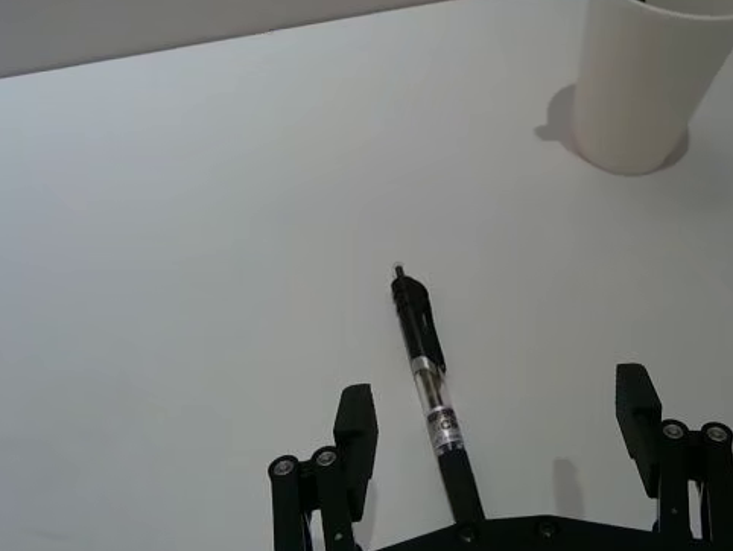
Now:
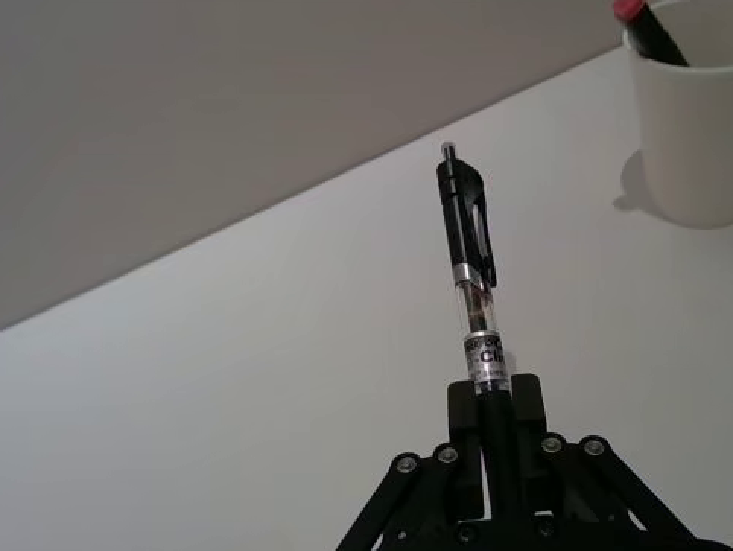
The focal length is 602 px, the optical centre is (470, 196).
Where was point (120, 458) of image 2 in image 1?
out of view
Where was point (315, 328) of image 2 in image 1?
[197, 185]
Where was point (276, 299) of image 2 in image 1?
[159, 146]
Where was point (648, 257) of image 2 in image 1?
[556, 189]
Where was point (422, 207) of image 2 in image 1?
[339, 88]
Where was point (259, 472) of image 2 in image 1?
[105, 320]
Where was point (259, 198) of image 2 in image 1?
[160, 37]
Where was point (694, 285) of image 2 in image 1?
[592, 224]
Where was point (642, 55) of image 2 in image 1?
out of view
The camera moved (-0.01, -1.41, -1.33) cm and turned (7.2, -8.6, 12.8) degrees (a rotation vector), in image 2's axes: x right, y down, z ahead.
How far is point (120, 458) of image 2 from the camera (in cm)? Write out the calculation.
Same point in image 1: out of view, so can't triangulate
Depth ≈ 29.8 cm
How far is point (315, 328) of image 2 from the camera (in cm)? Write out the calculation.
Same point in image 1: (197, 185)
Lens distortion: small
With the camera's turn undone = (197, 185) rotated by (-7.2, 8.6, -12.8) degrees = (309, 308)
Disparity in y = 308 - 328 = -20 px
Pixels from centre = 308 - 196 = 112 px
Depth = (focal length * move down - pixels from centre * move ahead) / disparity = (602 * (-1.41) - 112 * (-1.33)) / (-20) = (-848.82 - (-148.96)) / (-20) = -699.86 / (-20) = 35.0 cm
